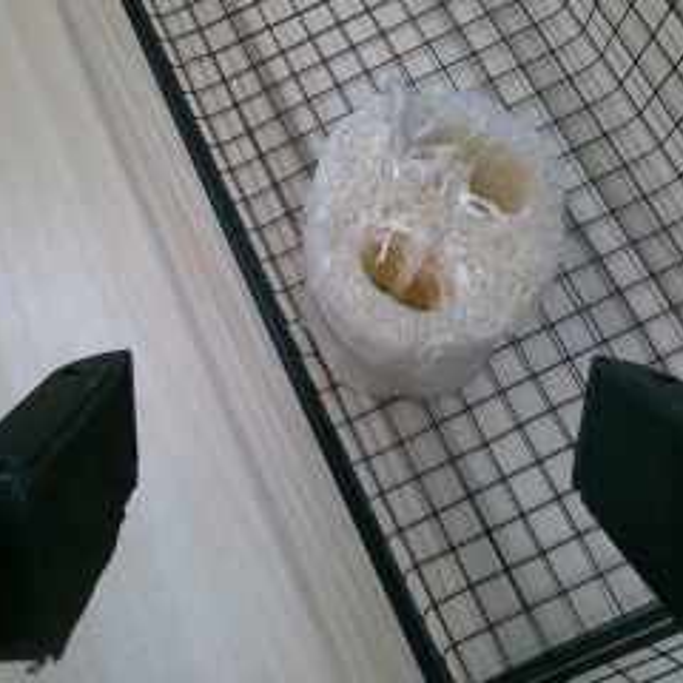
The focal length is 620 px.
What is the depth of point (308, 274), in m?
0.146
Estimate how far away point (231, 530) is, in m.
0.212
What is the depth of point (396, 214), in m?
0.142
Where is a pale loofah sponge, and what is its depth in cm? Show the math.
Position in the image: (436, 194)
Edge pixels: (305, 241), (562, 241)
Size in the image = 562 - 305 = 257 px
Real size: about 5.9 cm
Depth = focal length * real size / size in the image = 620 * 5.9 / 257 = 14.2 cm
